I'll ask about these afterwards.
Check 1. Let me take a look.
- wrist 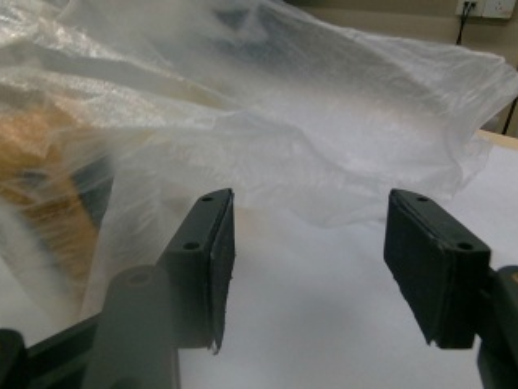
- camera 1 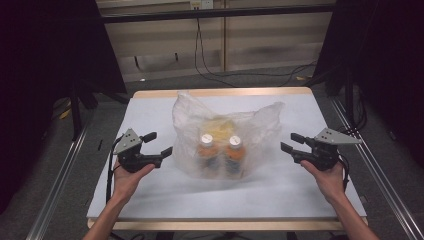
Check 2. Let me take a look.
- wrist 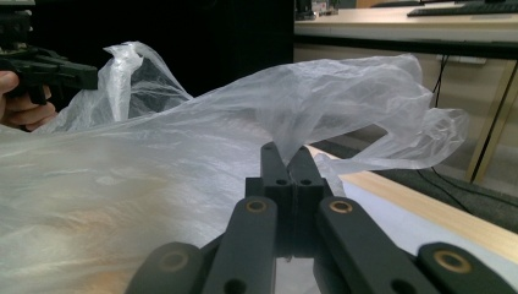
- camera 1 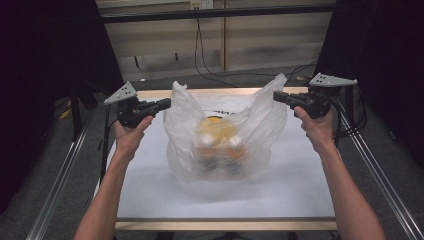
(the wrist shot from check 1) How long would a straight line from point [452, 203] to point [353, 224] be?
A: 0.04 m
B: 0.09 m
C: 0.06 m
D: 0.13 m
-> B: 0.09 m
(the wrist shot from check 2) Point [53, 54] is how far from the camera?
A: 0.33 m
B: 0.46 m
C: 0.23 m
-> A: 0.33 m
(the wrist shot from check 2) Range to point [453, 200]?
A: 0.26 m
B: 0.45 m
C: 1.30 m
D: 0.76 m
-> C: 1.30 m
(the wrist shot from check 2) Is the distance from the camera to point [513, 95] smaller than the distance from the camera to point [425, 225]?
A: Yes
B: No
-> B: No
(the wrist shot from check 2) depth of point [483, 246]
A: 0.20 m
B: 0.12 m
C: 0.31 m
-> C: 0.31 m
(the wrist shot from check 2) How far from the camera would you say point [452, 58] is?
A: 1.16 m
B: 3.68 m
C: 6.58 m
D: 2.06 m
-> A: 1.16 m
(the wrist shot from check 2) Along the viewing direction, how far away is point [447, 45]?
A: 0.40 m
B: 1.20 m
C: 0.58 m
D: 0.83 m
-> D: 0.83 m
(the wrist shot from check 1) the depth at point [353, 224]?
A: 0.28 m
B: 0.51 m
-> A: 0.28 m
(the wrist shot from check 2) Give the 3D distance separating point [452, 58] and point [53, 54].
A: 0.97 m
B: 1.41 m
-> B: 1.41 m
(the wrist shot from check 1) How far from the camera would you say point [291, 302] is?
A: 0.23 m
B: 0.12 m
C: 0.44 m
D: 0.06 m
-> A: 0.23 m
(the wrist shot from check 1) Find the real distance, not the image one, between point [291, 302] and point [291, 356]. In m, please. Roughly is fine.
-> 0.04 m
